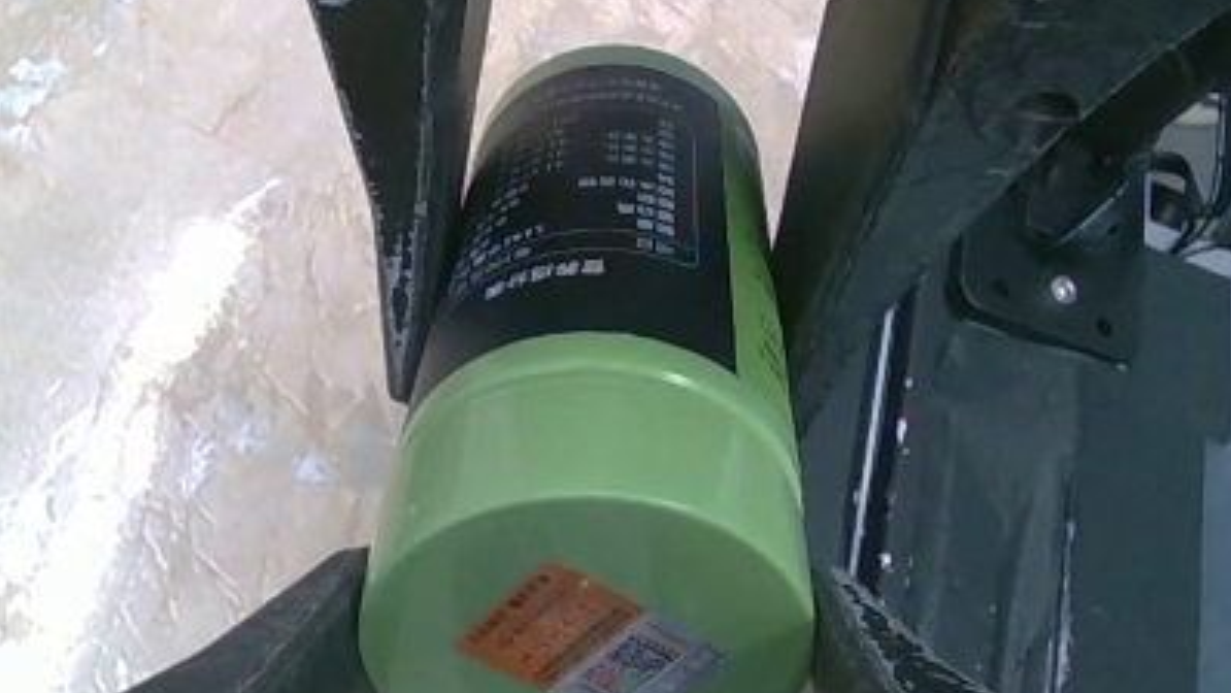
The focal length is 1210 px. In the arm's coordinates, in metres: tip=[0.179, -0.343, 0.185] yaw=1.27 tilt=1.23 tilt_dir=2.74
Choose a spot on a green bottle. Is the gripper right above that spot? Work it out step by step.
Green bottle: pixel (586, 598)
Where the gripper would land: (590, 583)
Error right in the picture ≈ -0.005 m
Error up in the picture ≈ -0.007 m
Picture right, in the arm's axes = (cos(yaw), sin(yaw)) = (cos(1.27), sin(1.27)) = (0.296, 0.955)
Picture up, in the arm's axes = (-sin(yaw), cos(yaw)) = (-0.955, 0.296)
Move = error right × picture right + error up × picture up = -0.005 × (0.296, 0.955) + (-0.007) × (-0.955, 0.296) = (0.005, -0.007) m
New position = tip + move = (0.179, -0.343) + (0.005, -0.007) = (0.184, -0.350) m
Distance to move = √(0.005² + (-0.007)²) = 0.009 m
Lined up (within 0.02 m)? 0.009 < 0.02, so yes
